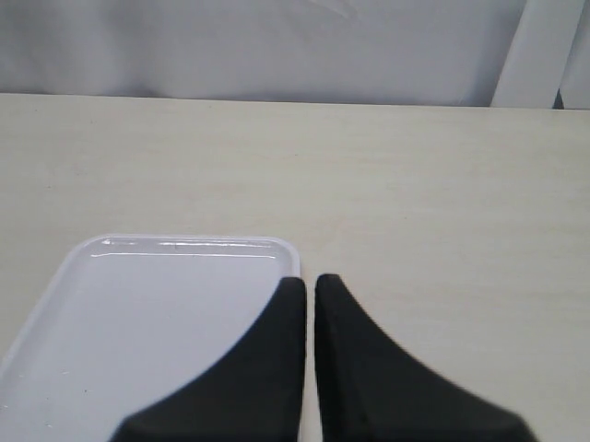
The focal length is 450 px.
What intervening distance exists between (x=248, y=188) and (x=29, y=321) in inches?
9.55

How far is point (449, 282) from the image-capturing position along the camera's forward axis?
391 millimetres

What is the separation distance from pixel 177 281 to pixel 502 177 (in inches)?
15.15

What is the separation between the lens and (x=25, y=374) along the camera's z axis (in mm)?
325

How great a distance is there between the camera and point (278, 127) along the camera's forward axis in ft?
2.10

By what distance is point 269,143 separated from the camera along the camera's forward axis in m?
0.60

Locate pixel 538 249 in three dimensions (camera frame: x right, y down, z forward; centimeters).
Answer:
(23.0, 4.3, 43.0)

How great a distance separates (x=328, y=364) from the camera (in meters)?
0.09

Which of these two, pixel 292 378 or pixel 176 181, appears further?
pixel 176 181

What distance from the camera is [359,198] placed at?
19.42 inches

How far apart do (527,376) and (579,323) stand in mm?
77

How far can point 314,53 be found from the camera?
2.215ft

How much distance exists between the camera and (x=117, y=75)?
70.8cm

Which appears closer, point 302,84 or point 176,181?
point 176,181

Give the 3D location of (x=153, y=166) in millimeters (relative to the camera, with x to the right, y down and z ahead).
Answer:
(-167, -44, 543)

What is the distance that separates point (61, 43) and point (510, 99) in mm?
654

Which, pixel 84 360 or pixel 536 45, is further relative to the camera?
pixel 536 45

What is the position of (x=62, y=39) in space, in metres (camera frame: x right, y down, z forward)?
(-0.340, -0.241, 0.673)

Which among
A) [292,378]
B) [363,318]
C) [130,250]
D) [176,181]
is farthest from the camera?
[176,181]

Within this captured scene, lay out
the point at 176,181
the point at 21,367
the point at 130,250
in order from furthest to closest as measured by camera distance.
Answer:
the point at 176,181 → the point at 130,250 → the point at 21,367

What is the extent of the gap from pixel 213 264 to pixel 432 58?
44.8 centimetres

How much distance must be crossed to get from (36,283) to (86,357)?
92 millimetres

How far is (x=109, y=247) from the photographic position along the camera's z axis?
418mm
